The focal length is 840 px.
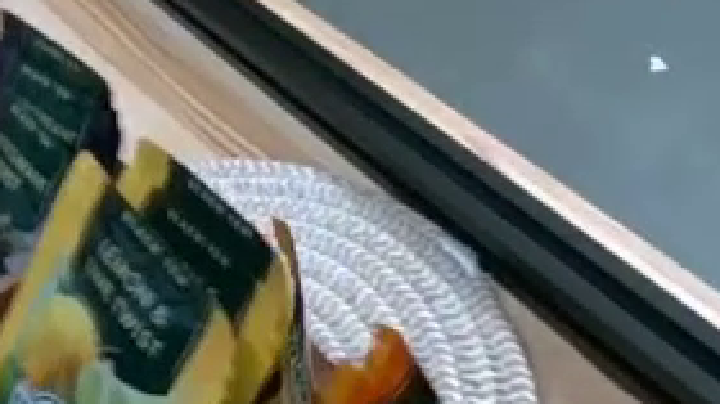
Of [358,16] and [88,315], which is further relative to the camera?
[358,16]

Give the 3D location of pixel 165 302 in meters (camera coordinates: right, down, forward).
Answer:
(-0.040, 0.020, 0.166)

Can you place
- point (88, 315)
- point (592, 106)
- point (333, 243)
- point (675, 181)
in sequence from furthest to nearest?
point (592, 106)
point (675, 181)
point (333, 243)
point (88, 315)

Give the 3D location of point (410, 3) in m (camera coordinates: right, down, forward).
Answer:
(0.098, -0.415, 1.860)

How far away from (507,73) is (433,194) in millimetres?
1434

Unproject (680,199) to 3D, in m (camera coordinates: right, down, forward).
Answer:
(0.500, 0.002, 1.406)

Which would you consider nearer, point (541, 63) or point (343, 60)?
point (343, 60)

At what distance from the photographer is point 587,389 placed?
0.766 feet

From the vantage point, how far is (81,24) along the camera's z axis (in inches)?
15.23

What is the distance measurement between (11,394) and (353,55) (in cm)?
19.0

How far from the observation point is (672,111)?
154.8 centimetres

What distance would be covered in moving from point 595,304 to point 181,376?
125mm

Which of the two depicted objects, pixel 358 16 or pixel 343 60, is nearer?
pixel 343 60

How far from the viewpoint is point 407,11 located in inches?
72.45

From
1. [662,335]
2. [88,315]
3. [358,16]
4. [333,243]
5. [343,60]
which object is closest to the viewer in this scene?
[88,315]

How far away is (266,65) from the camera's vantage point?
13.16 inches

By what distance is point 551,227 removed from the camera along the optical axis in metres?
0.255

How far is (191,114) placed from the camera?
333 millimetres

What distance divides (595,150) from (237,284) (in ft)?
4.568

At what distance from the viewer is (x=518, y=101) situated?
160.6cm

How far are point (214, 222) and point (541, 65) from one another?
61.05 inches

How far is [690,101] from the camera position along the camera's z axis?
156.4 centimetres

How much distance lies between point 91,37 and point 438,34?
144.5 cm
